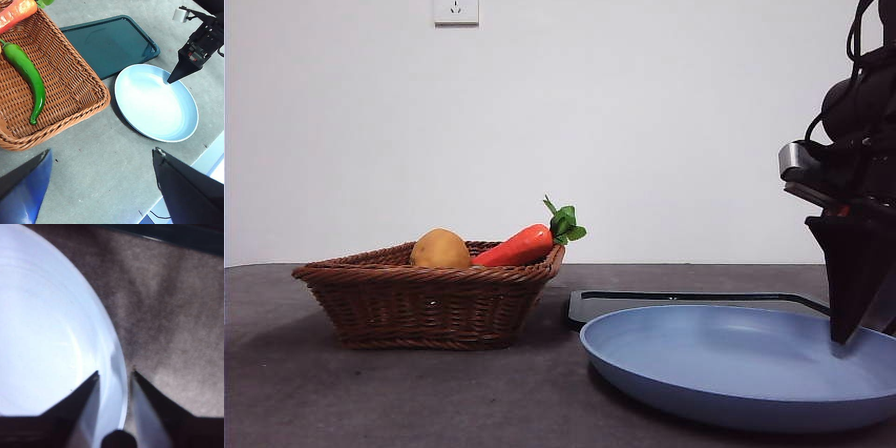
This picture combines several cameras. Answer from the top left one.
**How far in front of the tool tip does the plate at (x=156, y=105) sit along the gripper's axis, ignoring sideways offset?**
33.3cm.

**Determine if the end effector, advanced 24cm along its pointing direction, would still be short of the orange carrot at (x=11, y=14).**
Yes.

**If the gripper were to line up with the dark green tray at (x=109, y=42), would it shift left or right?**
Right.

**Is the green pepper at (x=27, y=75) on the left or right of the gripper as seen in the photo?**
Left.

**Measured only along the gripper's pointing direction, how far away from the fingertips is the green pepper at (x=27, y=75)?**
25.1cm.

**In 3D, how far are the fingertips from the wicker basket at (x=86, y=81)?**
26.6cm.

